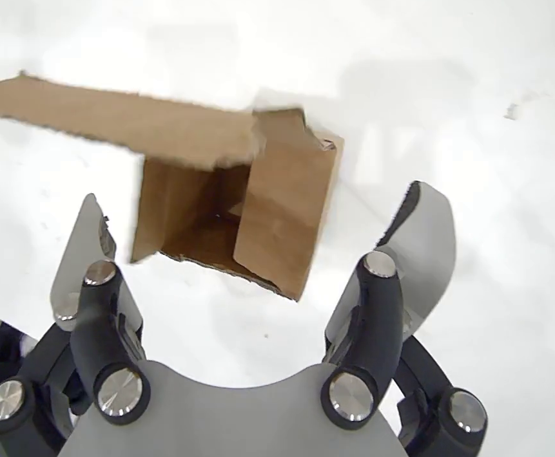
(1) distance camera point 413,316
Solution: approx. 3.2 inches
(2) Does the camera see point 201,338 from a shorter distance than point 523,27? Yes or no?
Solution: no
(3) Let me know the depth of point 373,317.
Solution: approx. 2.9 inches
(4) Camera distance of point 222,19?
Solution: approx. 7.5 inches
